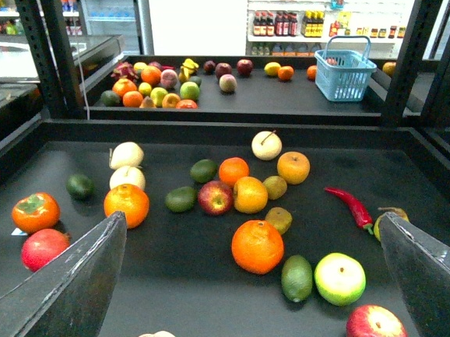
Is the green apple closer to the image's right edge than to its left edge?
Yes
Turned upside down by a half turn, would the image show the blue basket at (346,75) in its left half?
Yes
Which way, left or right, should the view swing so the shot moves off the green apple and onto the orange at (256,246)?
Left
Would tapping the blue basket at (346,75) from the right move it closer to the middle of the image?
Yes
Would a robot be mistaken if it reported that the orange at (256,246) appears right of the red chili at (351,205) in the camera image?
Yes
